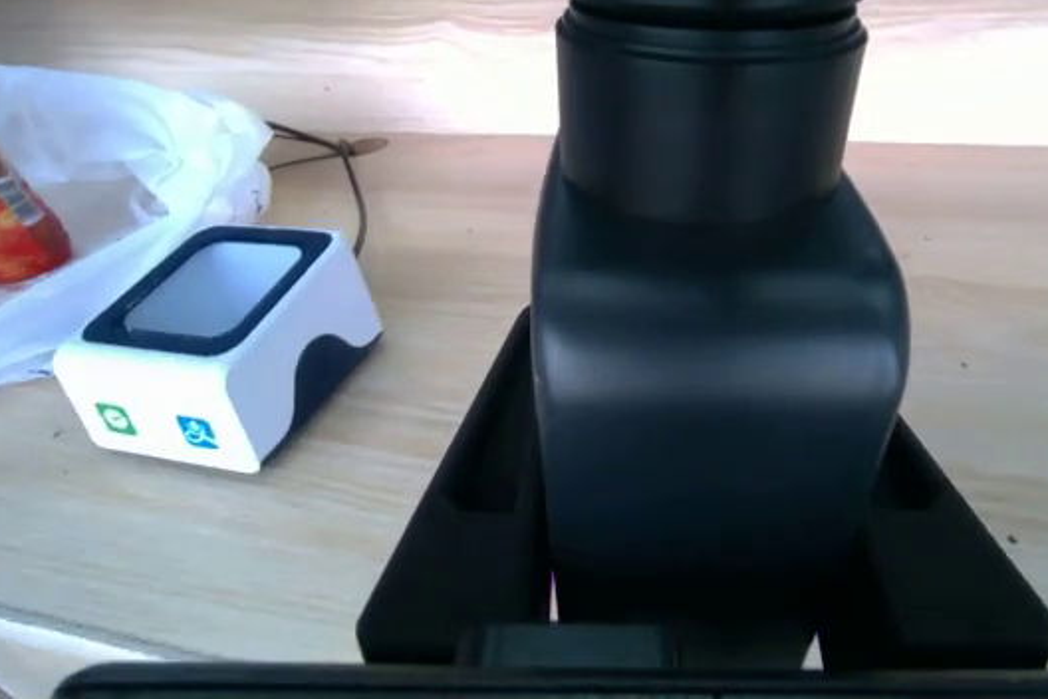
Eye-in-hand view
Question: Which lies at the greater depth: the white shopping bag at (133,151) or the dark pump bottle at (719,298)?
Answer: I think the white shopping bag.

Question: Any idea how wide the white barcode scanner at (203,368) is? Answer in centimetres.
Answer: The white barcode scanner at (203,368): about 14.1 cm.

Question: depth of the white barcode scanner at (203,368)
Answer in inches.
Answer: 10.5 in or so.

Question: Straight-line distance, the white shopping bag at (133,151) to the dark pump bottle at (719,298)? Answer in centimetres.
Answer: Best guess: 63.4 cm.

